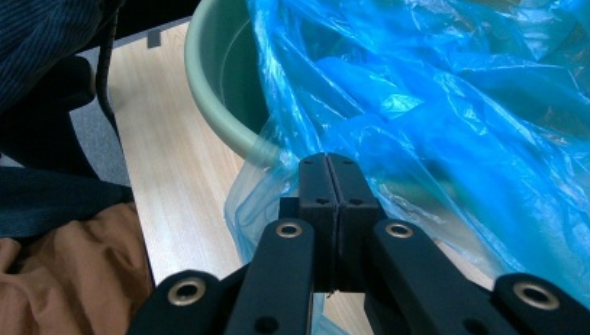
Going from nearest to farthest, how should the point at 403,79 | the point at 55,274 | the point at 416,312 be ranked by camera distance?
the point at 416,312, the point at 403,79, the point at 55,274

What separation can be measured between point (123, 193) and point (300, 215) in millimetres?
492

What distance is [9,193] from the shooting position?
36.7 cm

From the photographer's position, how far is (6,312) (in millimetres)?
261

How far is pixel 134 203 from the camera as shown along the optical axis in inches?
17.26

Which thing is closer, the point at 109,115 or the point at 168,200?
the point at 168,200

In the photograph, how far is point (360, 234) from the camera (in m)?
0.079

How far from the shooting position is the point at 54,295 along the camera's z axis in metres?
0.277

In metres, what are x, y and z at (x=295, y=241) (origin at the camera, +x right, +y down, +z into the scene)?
(0.000, 0.016, 0.068)

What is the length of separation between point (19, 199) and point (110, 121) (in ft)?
0.453

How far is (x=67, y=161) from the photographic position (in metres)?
0.456

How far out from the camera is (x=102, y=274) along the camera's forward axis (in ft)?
1.038

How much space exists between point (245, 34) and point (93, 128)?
1.332 metres

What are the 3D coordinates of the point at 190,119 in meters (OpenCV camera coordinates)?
(-0.134, -0.061, 0.403)

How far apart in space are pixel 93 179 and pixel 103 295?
240mm

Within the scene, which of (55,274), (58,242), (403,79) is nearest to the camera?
(403,79)

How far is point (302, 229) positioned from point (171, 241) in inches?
10.95

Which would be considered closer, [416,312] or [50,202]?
[416,312]

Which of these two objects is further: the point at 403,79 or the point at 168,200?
the point at 168,200

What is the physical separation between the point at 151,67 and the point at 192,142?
6.76 inches

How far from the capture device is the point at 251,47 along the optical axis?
21.6cm

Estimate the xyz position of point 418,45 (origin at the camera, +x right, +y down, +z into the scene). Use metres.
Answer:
(0.074, -0.073, 0.188)

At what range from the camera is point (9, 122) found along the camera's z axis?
1.161 ft
